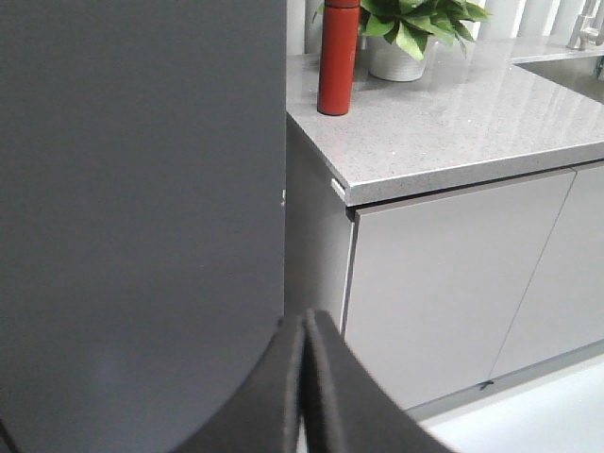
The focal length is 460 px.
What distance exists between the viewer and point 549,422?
1304mm

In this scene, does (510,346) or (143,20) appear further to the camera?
(510,346)

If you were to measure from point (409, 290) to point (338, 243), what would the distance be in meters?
0.193

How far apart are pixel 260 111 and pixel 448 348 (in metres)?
0.788

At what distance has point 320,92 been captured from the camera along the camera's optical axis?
90.1 cm

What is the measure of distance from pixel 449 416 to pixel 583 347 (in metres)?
0.488

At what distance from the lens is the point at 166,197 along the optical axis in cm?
59.9

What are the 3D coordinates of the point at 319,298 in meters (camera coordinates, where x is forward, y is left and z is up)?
(0.984, -0.029, -0.175)

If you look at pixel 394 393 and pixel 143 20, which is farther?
pixel 394 393

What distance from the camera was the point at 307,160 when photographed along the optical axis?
0.866m

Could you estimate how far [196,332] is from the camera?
74.5 centimetres

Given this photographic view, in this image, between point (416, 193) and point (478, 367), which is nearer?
point (416, 193)

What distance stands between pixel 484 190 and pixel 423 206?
127mm

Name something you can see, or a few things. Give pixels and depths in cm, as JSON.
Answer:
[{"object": "red bottle", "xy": [337, 56], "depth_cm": 84.2}]

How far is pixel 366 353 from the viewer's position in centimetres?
99.1

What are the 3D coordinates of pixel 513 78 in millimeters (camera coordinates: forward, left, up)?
(1146, -512, 339)

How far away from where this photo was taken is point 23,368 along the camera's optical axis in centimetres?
65.0

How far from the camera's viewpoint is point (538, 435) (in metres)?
1.271
